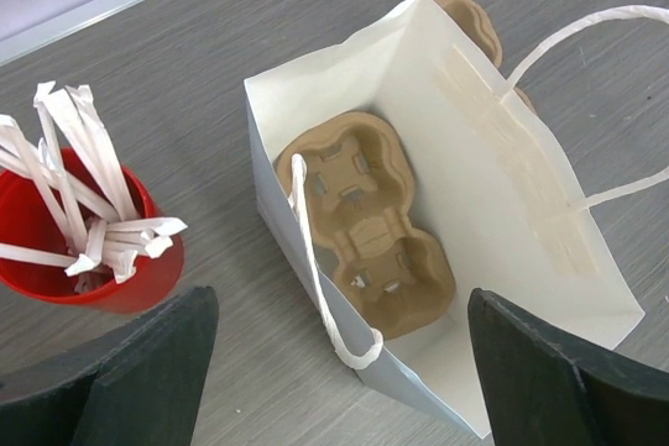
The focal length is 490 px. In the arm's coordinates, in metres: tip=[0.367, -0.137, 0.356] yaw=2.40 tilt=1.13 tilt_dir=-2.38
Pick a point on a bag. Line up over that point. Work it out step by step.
Bag: pixel (501, 198)
Going straight down, the gripper lands at: (292, 339)
Error right in the image ≈ 0.125 m
Error up in the image ≈ 0.084 m
Image right, in the arm's axes = (cos(yaw), sin(yaw)) = (cos(2.40), sin(2.40)) = (-0.737, 0.675)
Image up, in the arm's axes = (-sin(yaw), cos(yaw)) = (-0.675, -0.737)
Move = error right × image right + error up × image up = 0.125 × (-0.737, 0.675) + 0.084 × (-0.675, -0.737) = (-0.149, 0.022) m
Goal = tip + move = (0.367, -0.137) + (-0.149, 0.022) = (0.218, -0.115) m
Distance to move = √((-0.149)² + 0.022²) = 0.151 m
Already lined up (within 0.02 m)? 0.151 ≥ 0.02, so no
